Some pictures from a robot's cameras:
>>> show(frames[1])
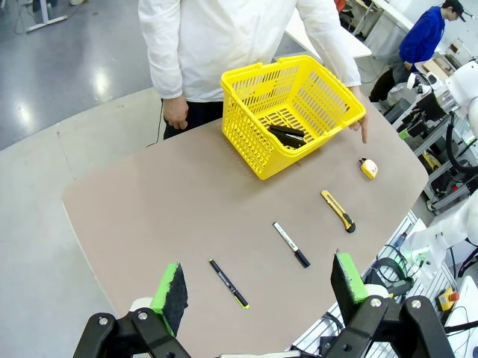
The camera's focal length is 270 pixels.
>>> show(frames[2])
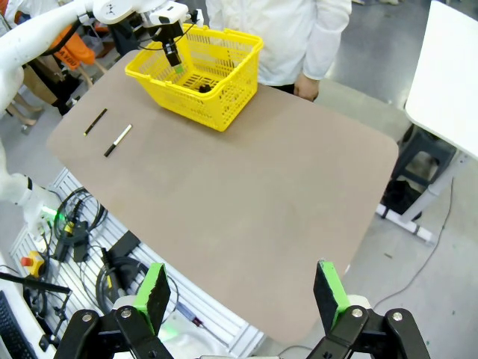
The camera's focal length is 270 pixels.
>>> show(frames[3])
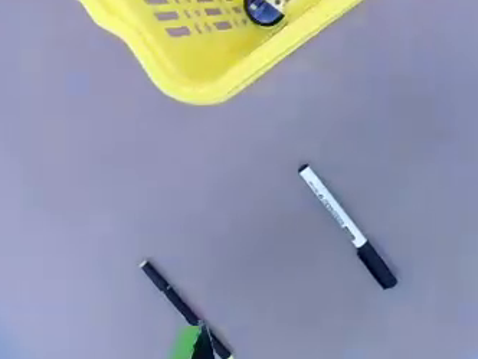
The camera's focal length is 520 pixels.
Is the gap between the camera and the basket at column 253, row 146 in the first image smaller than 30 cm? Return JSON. {"estimate": false}
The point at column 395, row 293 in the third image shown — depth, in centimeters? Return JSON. {"estimate_cm": 46.2}
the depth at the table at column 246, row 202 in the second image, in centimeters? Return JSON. {"estimate_cm": 65.9}
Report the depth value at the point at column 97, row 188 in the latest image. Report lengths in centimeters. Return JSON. {"estimate_cm": 50.2}
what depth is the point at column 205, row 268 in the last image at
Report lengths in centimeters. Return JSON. {"estimate_cm": 49.8}
